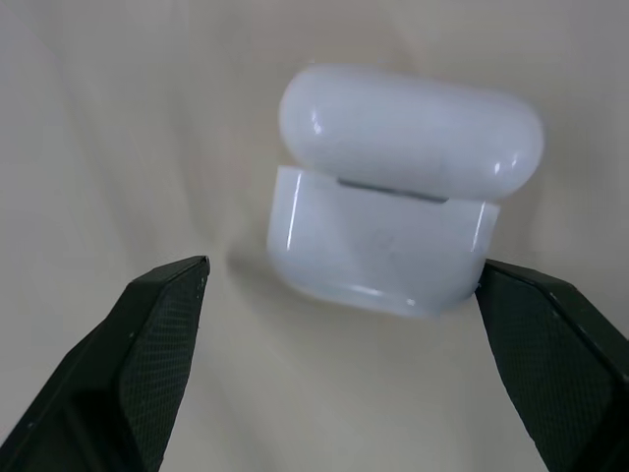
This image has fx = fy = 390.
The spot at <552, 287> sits 71 millimeters from the camera.
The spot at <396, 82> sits 71 millimeters from the camera.
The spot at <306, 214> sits 84 millimeters from the camera.
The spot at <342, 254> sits 84 millimeters from the camera.
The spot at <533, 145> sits 69 millimeters from the camera.
